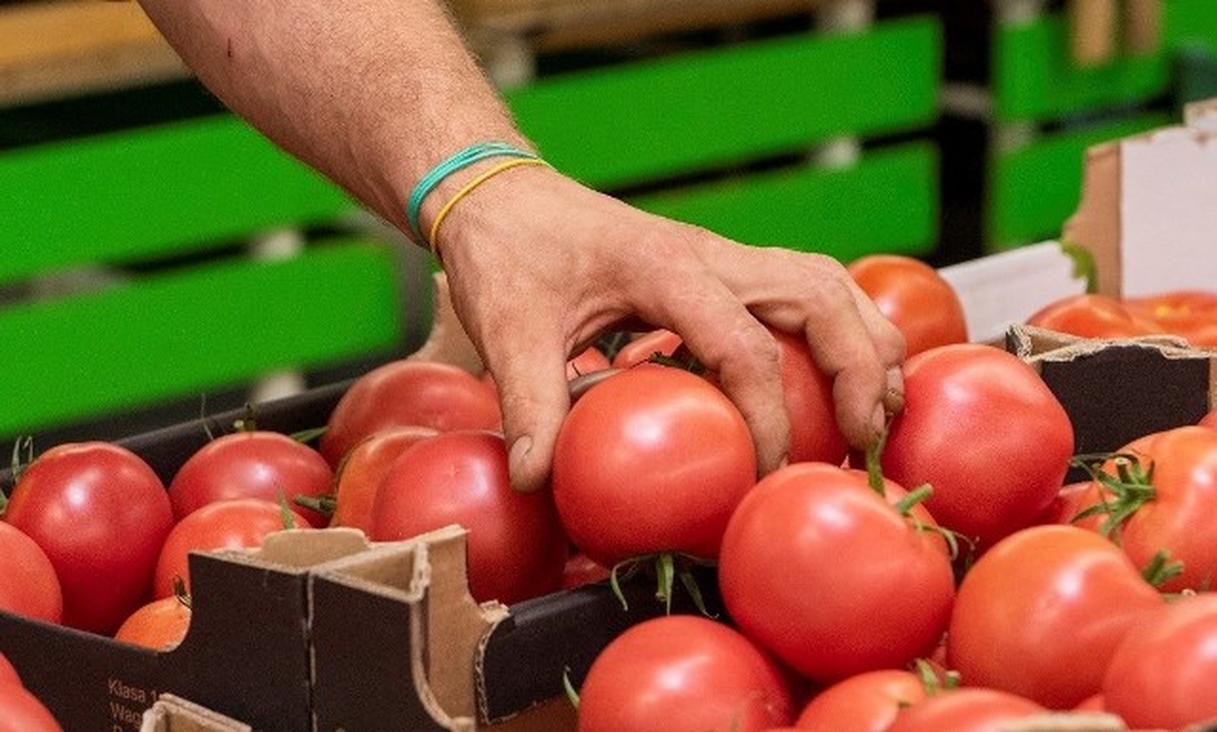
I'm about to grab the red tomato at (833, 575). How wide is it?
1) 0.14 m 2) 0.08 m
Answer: 2
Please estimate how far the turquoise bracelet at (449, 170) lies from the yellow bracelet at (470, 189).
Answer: 0.02 m.
